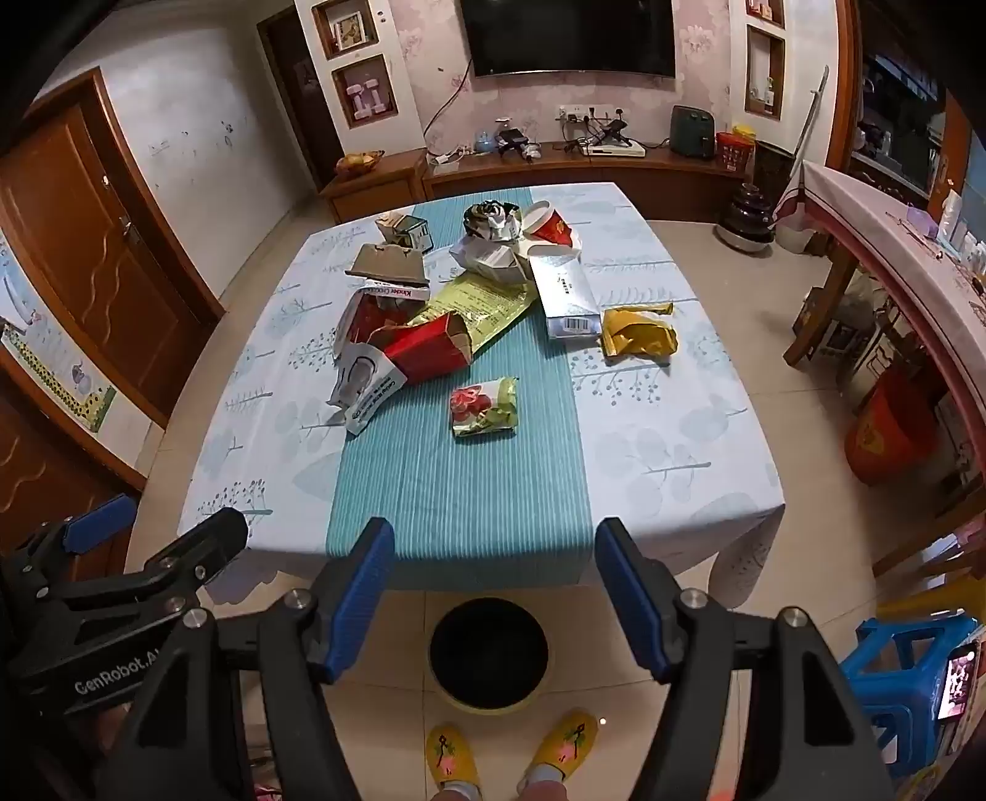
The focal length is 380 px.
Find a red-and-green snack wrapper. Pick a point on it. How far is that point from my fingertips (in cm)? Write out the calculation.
Where the fingertips would meet: at (497, 528), depth ≈ 12.9 cm
Red-and-green snack wrapper: at (484, 407), depth ≈ 32.5 cm
Forward = object depth − fingertip depth = 32.5 − 12.9 = 19.6 cm
Right of the fingertips ≈ -0.9 cm
Down from the fingertips ≈ -5.1 cm
Straight-line distance = √(forward² + right² + down²) = √(19.6² + (-0.9)² + (-5.1)²) = 20.3 cm
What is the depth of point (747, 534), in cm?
30.4
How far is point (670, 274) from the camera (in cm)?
42.7
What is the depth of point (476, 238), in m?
0.426
